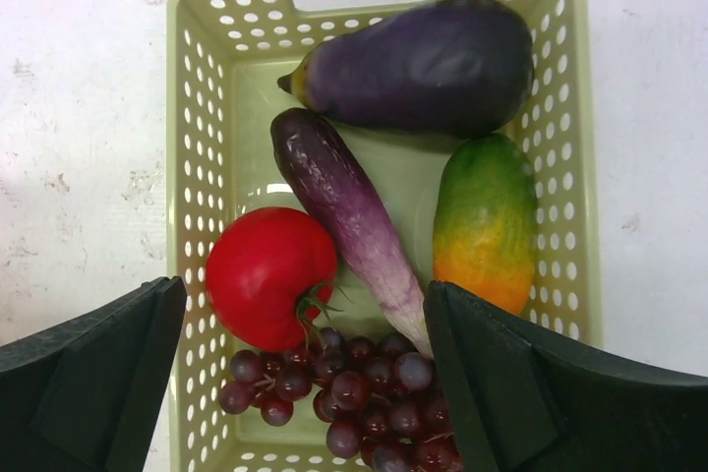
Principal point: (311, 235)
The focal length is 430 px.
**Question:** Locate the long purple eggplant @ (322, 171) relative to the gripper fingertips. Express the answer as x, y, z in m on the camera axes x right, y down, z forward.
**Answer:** (0.009, -0.056, 0.101)

